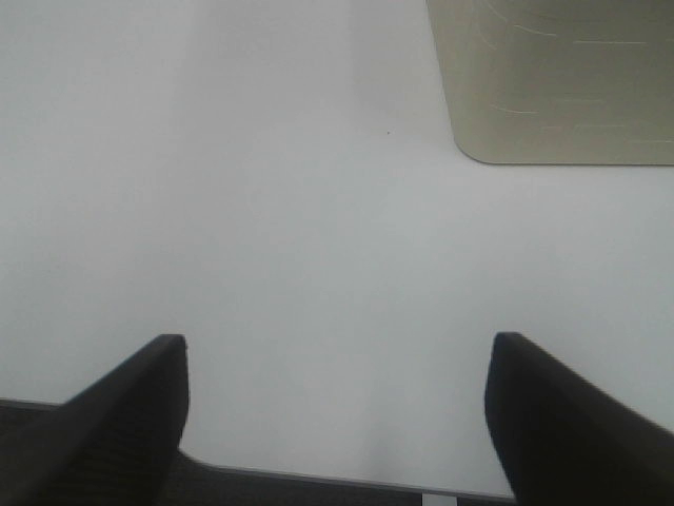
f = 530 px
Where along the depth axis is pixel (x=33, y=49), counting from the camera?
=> 48.8cm
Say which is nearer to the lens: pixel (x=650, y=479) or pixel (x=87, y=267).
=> pixel (x=650, y=479)
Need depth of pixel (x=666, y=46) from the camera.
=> 32.6cm
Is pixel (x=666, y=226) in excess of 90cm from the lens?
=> no
